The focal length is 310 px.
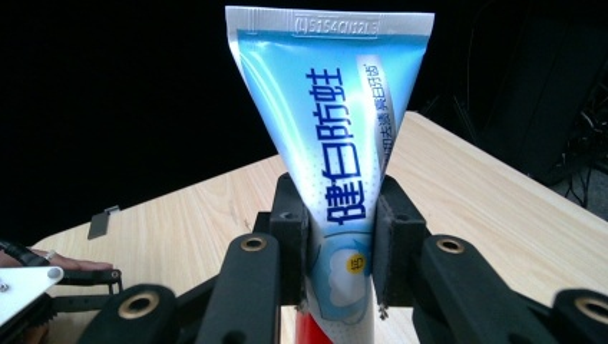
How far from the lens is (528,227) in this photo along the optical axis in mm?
324

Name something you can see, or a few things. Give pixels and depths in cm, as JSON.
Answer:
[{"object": "toothpaste tube", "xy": [337, 144], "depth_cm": 8.6}]

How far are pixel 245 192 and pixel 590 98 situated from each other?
4.082ft

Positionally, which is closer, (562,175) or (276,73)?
(276,73)

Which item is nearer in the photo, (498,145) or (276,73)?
(276,73)

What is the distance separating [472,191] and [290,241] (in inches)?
14.25

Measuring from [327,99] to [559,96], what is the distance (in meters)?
1.294

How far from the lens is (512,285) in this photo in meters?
0.278

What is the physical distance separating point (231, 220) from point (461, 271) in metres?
0.344

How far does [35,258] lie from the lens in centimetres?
21.2

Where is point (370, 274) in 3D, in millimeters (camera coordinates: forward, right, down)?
(91, 20, 30)

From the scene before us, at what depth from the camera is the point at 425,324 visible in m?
0.072

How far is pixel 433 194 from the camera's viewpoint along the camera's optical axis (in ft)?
1.238

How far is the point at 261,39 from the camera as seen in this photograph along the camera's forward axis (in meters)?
0.085

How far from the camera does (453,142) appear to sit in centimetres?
45.1

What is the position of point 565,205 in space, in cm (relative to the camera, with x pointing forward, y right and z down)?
(34.0, 29.0, 3.6)

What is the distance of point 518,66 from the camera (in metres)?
1.100

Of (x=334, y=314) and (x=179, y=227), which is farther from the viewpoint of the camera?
(x=179, y=227)
